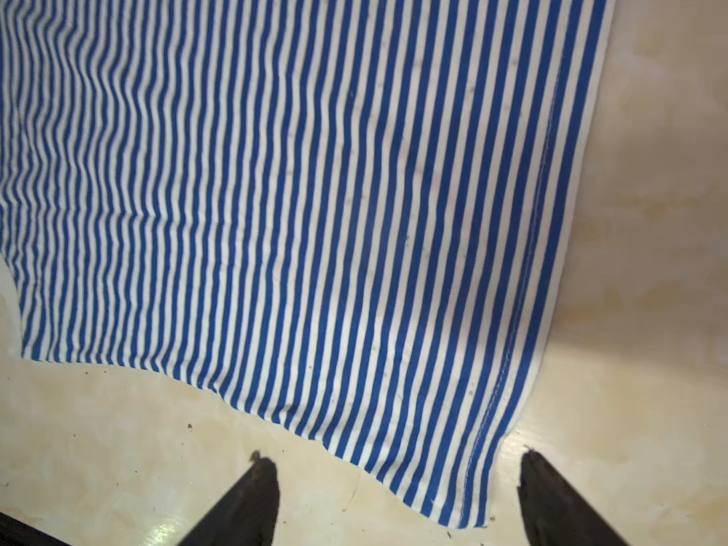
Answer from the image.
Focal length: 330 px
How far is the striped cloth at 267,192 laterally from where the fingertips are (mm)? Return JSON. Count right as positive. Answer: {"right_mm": -72}
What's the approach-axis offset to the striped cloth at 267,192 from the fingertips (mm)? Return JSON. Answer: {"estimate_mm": 131}
